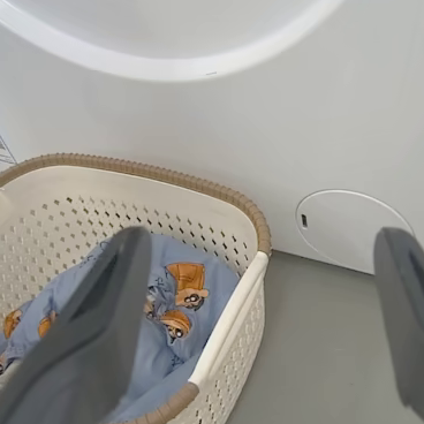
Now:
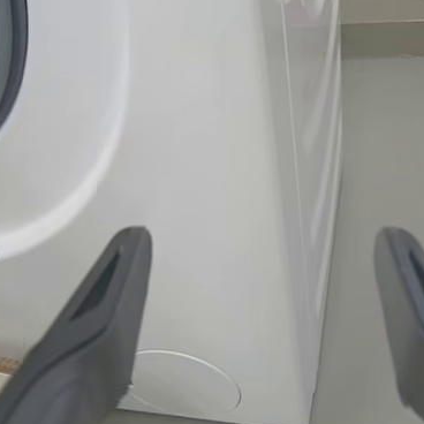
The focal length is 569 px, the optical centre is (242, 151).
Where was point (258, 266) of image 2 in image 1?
out of view
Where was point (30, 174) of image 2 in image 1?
out of view
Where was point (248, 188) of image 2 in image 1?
out of view
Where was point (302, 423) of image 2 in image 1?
out of view
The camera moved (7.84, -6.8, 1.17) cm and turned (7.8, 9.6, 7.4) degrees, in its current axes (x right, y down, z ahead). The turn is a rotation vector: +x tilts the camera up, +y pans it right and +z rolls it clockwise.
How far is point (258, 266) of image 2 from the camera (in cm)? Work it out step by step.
Match in image 1: out of view, so can't triangulate
Estimated depth ≈ 35.6 cm
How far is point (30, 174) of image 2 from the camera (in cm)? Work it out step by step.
Match in image 1: out of view, so can't triangulate
Estimated depth ≈ 37.0 cm
